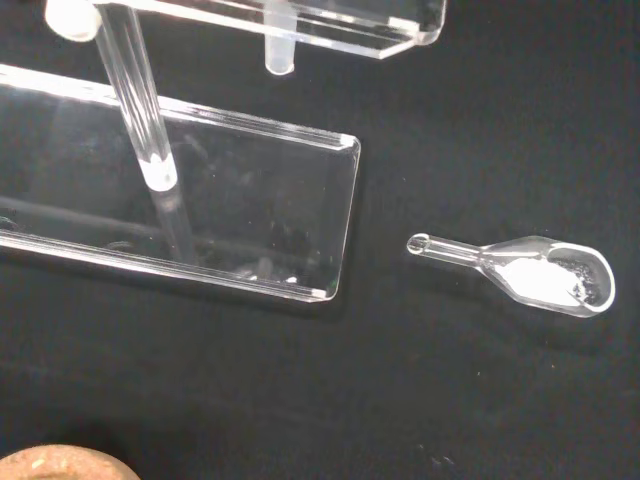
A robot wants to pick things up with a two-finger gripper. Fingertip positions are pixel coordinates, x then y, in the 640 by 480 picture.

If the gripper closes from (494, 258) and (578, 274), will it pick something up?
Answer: No

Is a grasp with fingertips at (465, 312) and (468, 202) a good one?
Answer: No

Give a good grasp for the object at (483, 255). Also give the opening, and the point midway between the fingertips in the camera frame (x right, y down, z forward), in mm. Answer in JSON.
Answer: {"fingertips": [[532, 306], [540, 228]], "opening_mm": 45, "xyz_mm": [112, 13, 321]}

